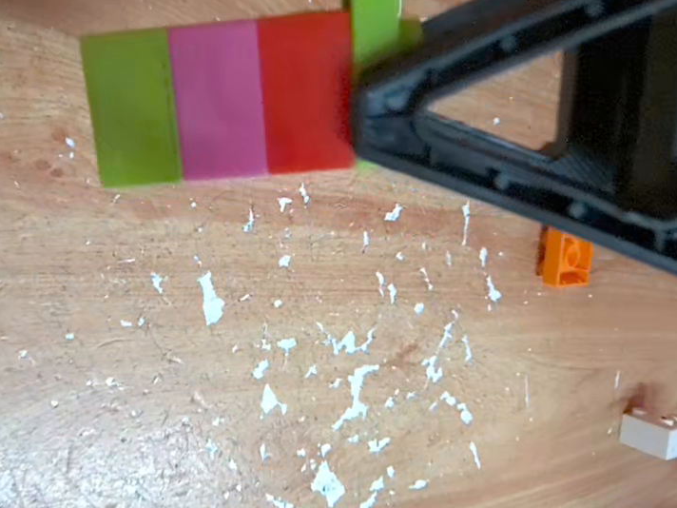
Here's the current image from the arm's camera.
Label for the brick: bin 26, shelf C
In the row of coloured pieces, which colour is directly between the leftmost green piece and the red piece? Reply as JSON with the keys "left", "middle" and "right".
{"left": "green", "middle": "pink", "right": "red"}
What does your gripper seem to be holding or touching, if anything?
Seemingly the green end of the coloured row
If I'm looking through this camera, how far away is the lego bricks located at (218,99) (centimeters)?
roughly 13.8 cm
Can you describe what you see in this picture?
A black gripper part reaches over a worn wooden surface with white chipped marks, next to a row of green, pink and red pieces, with a small orange brick and a white brick on the right.
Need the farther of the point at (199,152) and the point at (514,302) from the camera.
the point at (514,302)
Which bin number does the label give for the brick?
The label says the brick goes in bin 26.
